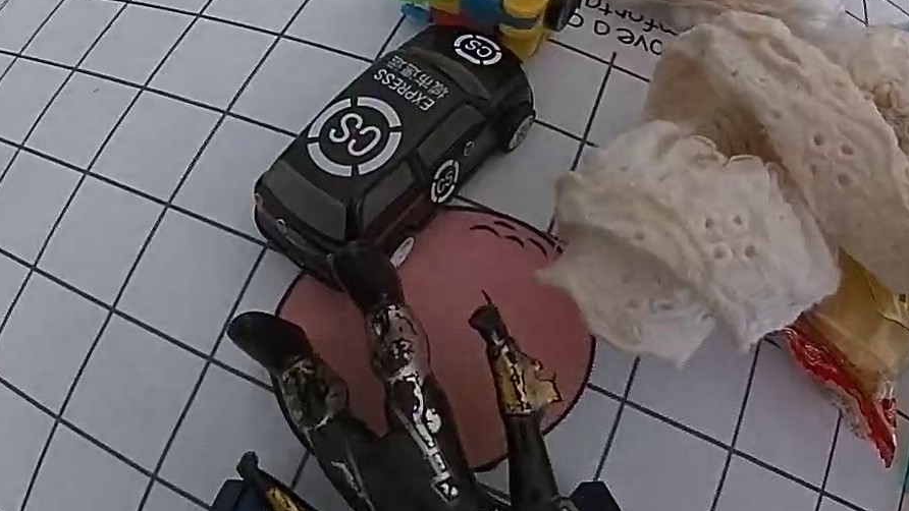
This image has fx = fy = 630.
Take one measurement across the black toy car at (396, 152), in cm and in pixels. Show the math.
Physical span: about 3.2 cm
Edge pixels: (340, 93), (443, 202)
Apparent span = sqrt((443 - 340)^2 + (202 - 93)^2) = 150 px
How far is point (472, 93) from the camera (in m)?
0.128
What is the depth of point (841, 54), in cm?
10.5
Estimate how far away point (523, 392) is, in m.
0.109
